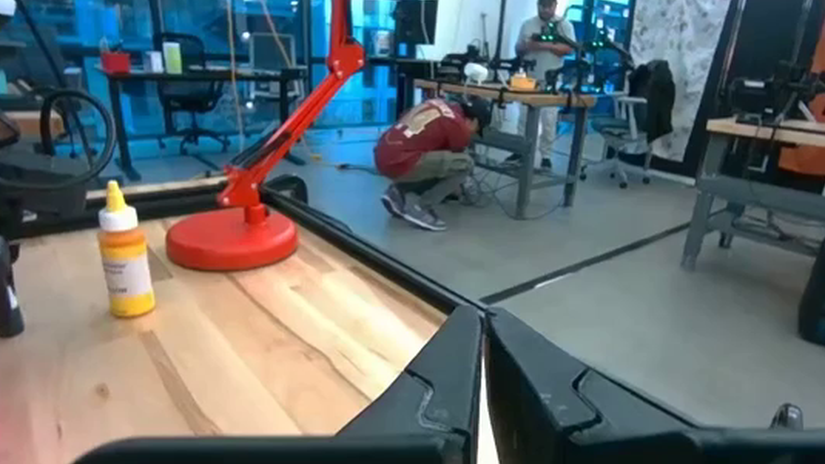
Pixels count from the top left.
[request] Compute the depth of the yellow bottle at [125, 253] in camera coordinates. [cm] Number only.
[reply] 42.8
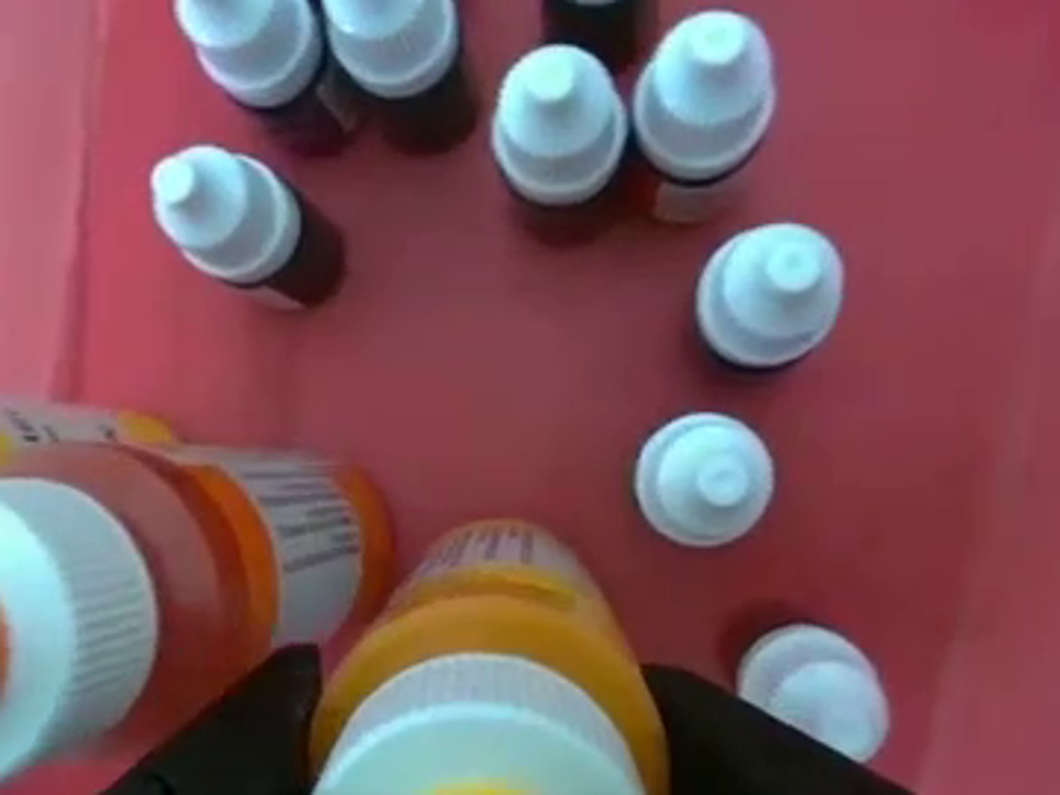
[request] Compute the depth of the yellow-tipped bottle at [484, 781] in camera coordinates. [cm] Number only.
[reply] 7.1
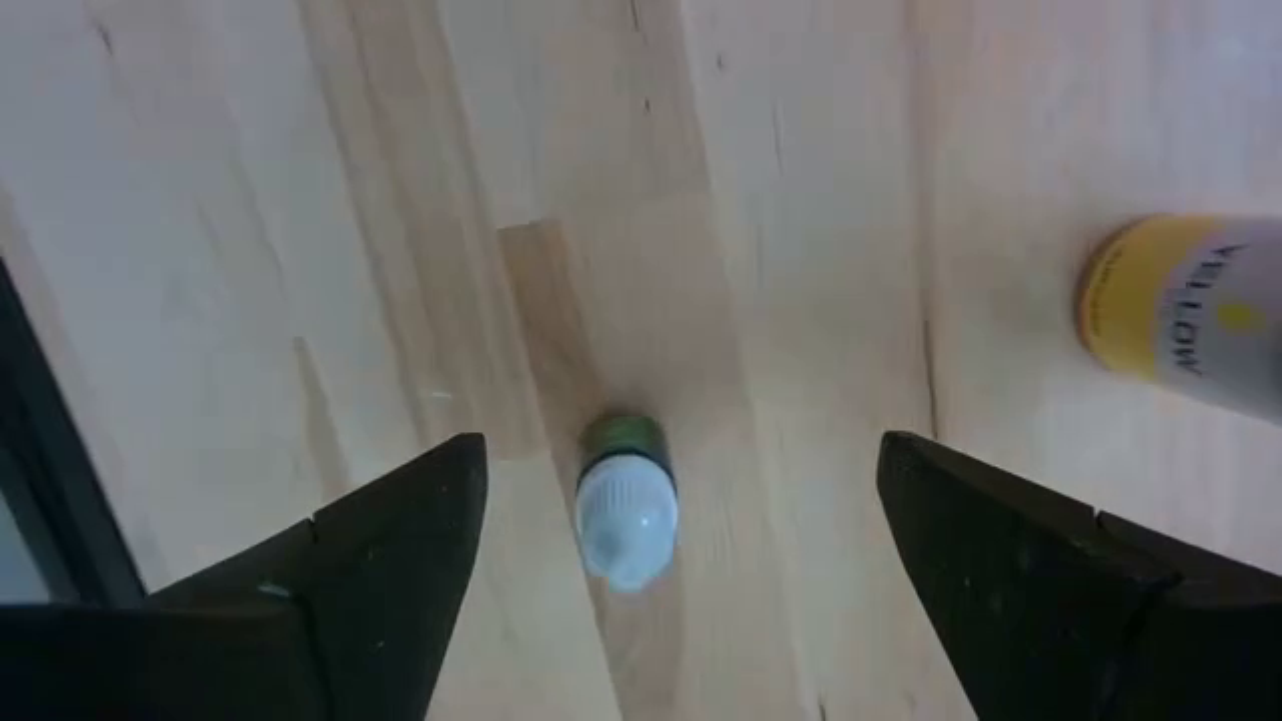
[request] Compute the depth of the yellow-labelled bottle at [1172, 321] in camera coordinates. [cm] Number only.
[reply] 11.5
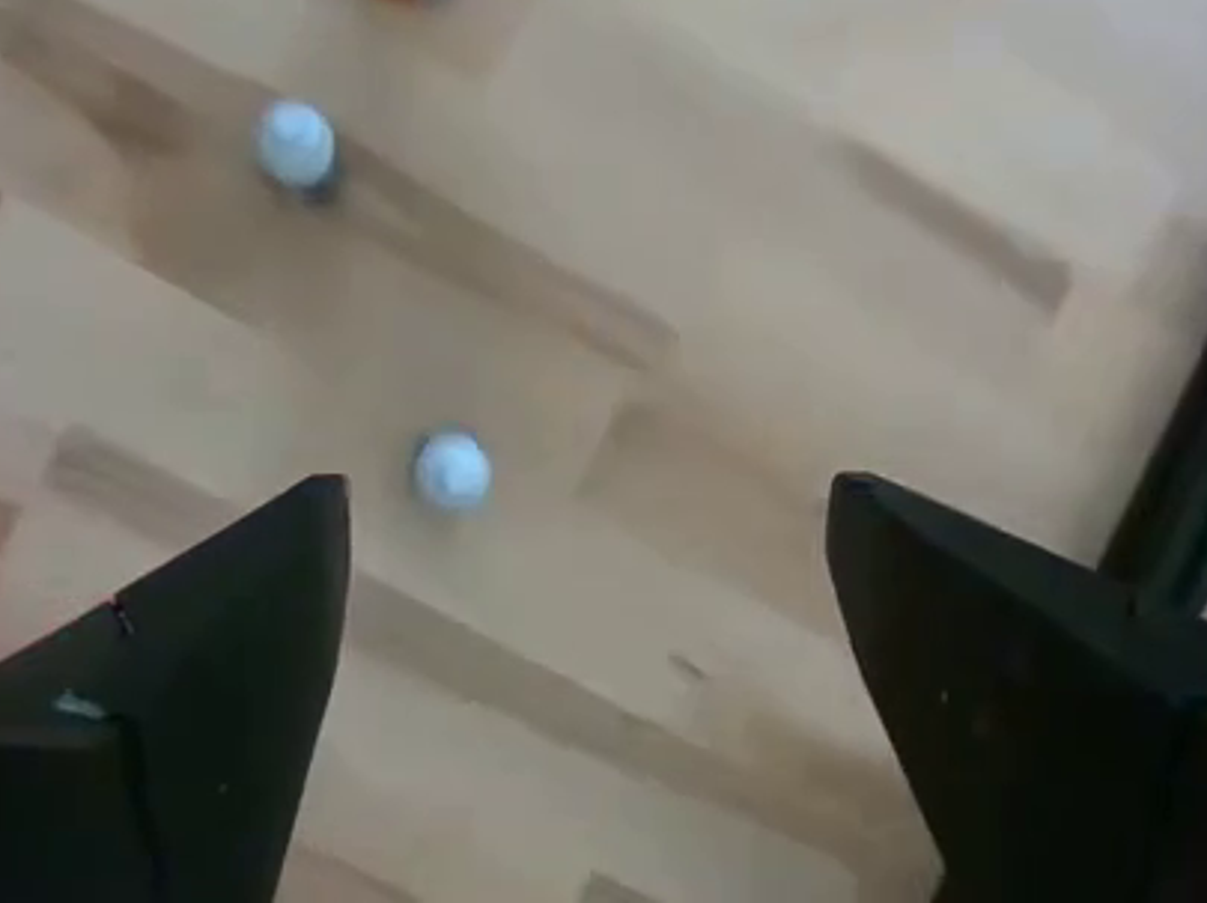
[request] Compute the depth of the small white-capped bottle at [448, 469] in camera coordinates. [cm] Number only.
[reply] 26.2
